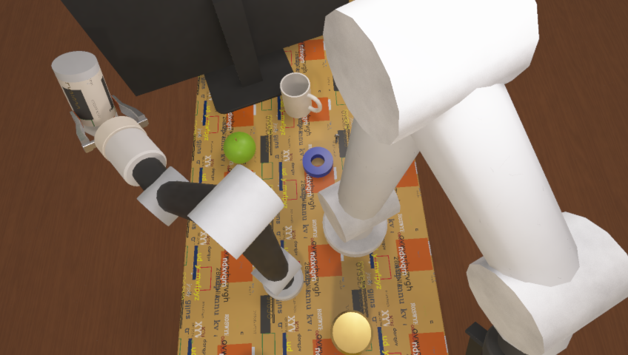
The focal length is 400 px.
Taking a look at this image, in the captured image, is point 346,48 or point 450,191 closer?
point 346,48

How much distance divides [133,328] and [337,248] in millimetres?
1265

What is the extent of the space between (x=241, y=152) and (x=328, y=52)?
601 mm

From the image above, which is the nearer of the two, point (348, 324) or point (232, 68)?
point (348, 324)

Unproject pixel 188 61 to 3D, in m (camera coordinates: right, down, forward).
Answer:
(-0.287, -0.265, 0.915)

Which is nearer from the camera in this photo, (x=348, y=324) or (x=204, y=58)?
(x=348, y=324)

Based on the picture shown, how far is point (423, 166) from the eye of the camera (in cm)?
190.3

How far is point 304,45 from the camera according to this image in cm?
107.9

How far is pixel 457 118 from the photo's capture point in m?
0.286

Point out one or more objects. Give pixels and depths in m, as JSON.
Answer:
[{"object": "can", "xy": [352, 333], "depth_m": 0.686}, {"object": "bottle", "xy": [84, 89], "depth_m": 0.668}, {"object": "mug", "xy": [299, 103], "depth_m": 0.930}, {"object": "monitor", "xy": [203, 42], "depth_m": 0.882}]

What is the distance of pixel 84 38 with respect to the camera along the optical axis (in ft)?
7.617

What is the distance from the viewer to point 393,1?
0.253 meters

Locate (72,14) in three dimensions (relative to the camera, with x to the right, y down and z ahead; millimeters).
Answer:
(-433, -293, 719)

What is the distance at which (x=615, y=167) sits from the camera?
185.6 cm

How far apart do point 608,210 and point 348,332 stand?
5.452 feet

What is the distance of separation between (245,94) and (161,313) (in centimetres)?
114.0

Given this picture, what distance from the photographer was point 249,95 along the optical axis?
3.315ft

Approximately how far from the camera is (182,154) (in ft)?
6.527
